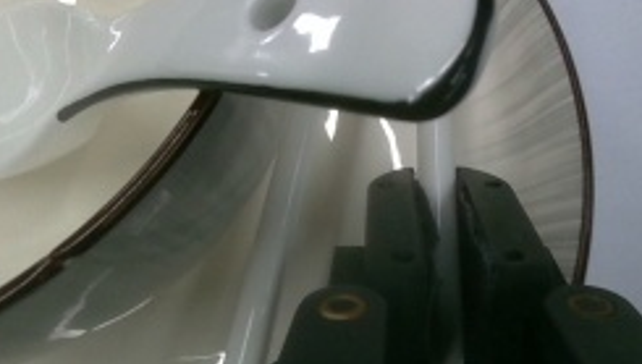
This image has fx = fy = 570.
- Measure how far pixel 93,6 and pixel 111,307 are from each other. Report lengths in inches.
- 3 inches
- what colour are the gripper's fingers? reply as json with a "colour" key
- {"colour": "black"}
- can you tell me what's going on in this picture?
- a dark two-fingered gripper is closed around a thin white rod among glossy dishes with brown rims, with a white spoon with a dark edge lying across the top.
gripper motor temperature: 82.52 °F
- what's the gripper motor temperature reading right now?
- 82.52 °F
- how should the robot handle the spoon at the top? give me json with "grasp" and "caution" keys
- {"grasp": "hold it by the handle with a gentle, steady grip", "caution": "the surface looks smooth and glossy, so it may slip, and avoid knocking it against the dishes"}
